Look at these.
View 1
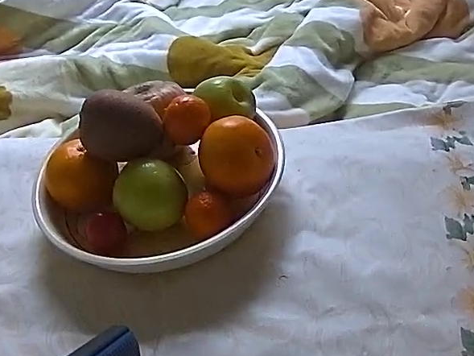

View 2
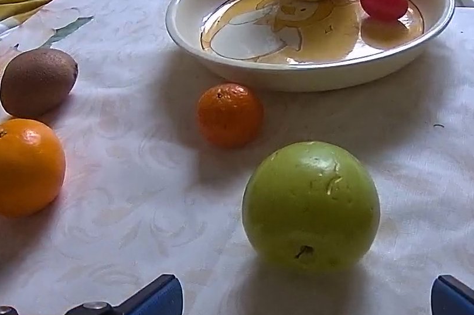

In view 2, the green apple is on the right.
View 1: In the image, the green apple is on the left.
